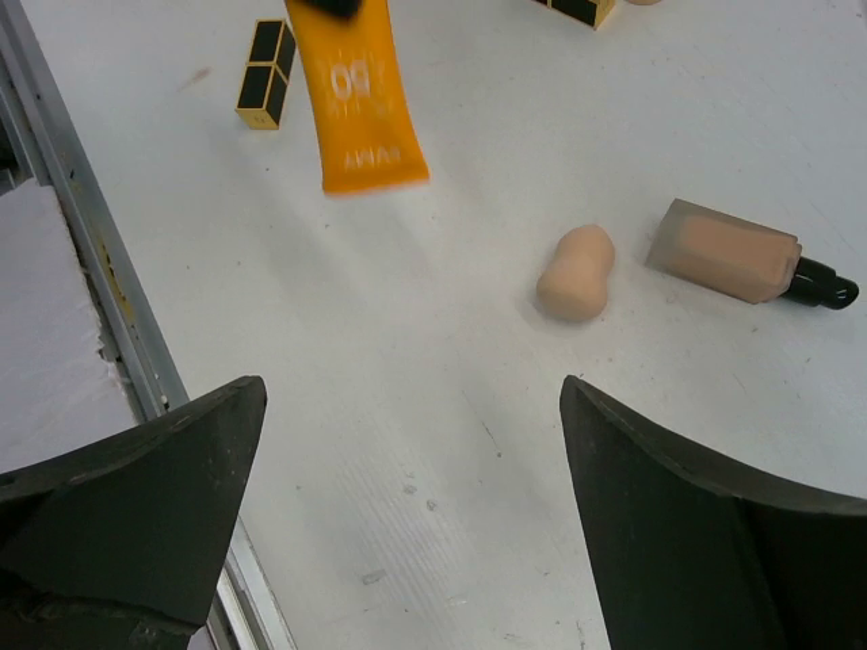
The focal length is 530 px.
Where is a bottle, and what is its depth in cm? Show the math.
Location: (738, 257)
Endpoints: (745, 299), (769, 227)
Span in the image = sqrt((769 - 745)^2 + (299 - 227)^2) = 76 px
Physical span: about 3.9 cm
Distance from the camera = focal length * physical span / span in the image = 530 * 3.9 / 76 = 27.2 cm
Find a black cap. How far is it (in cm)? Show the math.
Location: (817, 285)
Endpoints: (815, 305), (832, 269)
Span in the image = sqrt((832 - 815)^2 + (305 - 269)^2) = 40 px
Physical span: about 1.9 cm
Distance from the camera = focal length * physical span / span in the image = 530 * 1.9 / 40 = 25.2 cm
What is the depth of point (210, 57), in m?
0.405
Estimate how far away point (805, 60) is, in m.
0.322
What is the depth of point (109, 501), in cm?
7.9
